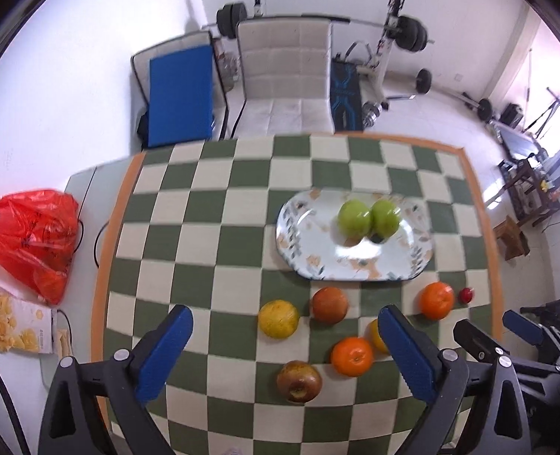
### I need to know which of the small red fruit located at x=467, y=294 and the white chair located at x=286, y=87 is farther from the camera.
the white chair

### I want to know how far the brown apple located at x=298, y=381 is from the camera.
Depth: 24.5 centimeters.

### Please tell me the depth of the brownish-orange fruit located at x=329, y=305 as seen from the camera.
28.6 centimeters, roughly.

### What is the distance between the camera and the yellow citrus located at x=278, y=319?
It's about 28.3 centimeters away.

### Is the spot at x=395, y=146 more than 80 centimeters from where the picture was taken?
no

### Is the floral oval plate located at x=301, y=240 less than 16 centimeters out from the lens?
no

